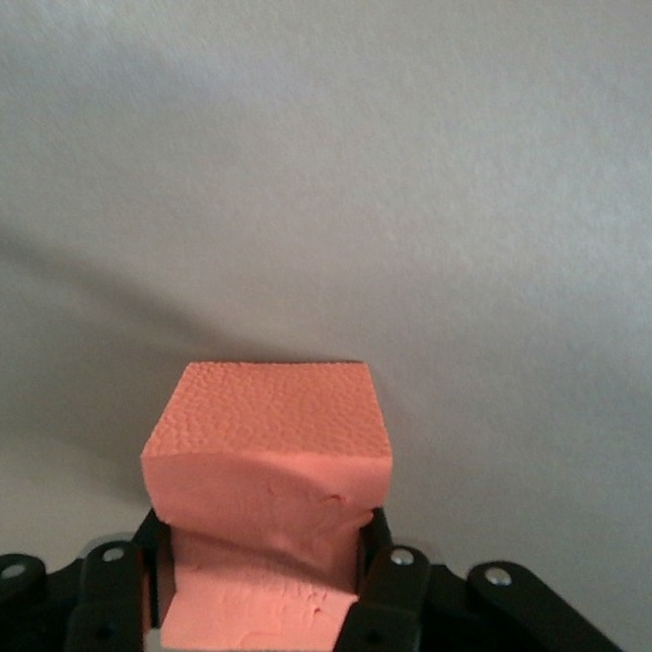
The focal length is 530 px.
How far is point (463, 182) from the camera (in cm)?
15.4
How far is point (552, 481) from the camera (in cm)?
18.4
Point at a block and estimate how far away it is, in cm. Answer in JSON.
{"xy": [265, 458], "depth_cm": 12.4}
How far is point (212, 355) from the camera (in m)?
0.170
